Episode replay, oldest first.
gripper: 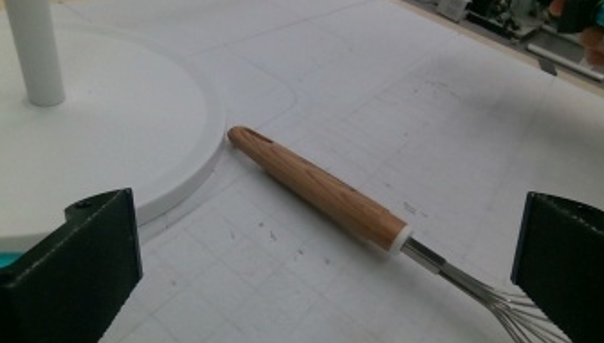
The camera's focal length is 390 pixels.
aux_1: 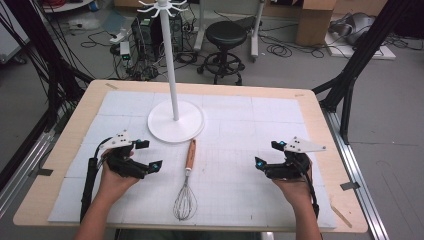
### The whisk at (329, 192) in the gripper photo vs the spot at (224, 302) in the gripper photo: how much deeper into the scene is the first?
around 4.1 cm

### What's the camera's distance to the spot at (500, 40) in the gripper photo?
around 276.8 cm

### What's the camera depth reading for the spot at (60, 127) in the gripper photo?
around 20.9 cm

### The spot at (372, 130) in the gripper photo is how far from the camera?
around 30.3 cm

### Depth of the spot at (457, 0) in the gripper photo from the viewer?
around 282.5 cm

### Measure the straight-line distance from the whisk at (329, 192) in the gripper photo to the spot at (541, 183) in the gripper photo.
around 19.6 cm

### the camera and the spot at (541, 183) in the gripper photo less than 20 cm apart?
no

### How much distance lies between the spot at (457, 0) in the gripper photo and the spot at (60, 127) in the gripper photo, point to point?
around 311.6 cm

